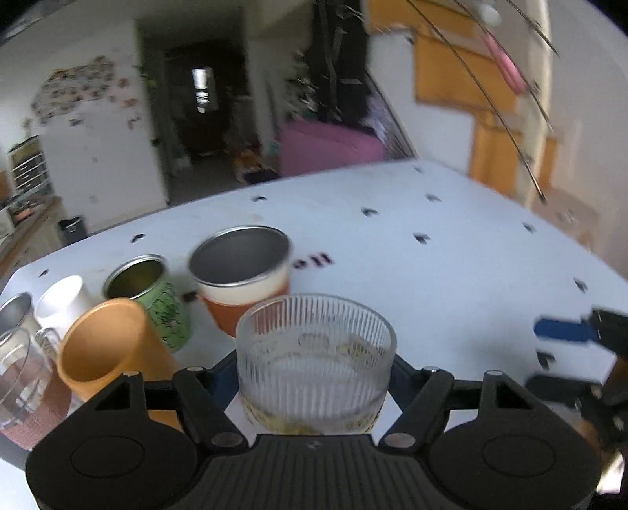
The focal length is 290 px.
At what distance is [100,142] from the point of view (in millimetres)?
1868

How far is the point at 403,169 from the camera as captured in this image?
67.6 centimetres

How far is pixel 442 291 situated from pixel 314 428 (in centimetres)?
27.5

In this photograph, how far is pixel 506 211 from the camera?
0.496m

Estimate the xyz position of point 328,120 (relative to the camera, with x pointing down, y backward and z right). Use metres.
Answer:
(-0.722, -1.140, 0.065)

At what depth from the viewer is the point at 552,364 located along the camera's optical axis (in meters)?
0.227

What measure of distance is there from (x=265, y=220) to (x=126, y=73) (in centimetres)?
253.5

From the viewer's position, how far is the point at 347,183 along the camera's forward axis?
1.983 ft

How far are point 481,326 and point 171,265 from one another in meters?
0.416

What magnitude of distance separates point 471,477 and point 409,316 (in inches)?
10.48

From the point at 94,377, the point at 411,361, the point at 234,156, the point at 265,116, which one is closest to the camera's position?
the point at 94,377

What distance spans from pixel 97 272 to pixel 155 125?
8.955 feet

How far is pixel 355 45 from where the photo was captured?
2.546 ft

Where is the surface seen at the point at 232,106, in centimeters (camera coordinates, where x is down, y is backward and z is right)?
(-240.1, -331.0, -108.9)

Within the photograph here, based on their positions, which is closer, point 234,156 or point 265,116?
point 265,116

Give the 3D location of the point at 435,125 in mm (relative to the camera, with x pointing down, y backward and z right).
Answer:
(-448, -684, 339)

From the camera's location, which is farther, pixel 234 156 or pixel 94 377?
pixel 234 156

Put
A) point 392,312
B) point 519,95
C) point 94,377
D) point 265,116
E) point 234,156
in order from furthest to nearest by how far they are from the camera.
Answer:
point 234,156, point 265,116, point 519,95, point 392,312, point 94,377

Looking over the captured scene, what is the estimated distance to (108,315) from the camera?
15.7 cm

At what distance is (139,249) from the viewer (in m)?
0.443

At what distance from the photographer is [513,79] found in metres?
0.402

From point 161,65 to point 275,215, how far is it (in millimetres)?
4271
